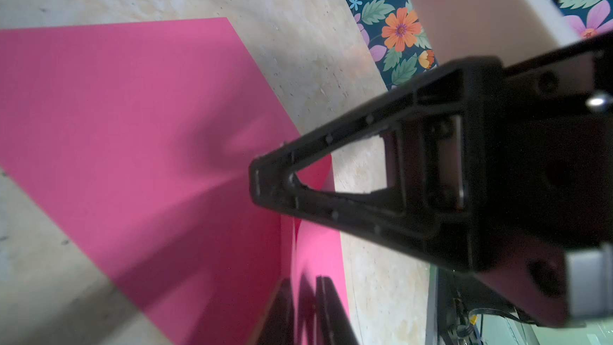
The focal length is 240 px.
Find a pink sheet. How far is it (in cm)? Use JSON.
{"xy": [133, 116], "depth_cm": 10.4}
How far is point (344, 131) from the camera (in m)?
0.082
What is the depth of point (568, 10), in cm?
44.8
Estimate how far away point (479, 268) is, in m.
0.072
